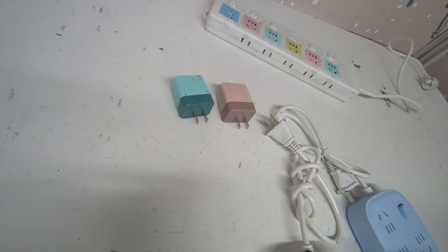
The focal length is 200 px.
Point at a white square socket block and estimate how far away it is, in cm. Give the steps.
Pixel: (320, 67)
Edges: (210, 9), (356, 86)
Size in pixels = √((356 - 210)² + (86 - 9)²) = 165 px
Physical size ≈ 29.2 cm
Distance = focal length × physical size / size in pixels = 200 × 29.2 / 165 = 35.4 cm
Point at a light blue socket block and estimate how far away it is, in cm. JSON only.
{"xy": [398, 245], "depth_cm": 23.9}
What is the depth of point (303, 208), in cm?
23.9
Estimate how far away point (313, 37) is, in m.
0.477
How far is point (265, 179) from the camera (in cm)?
25.7
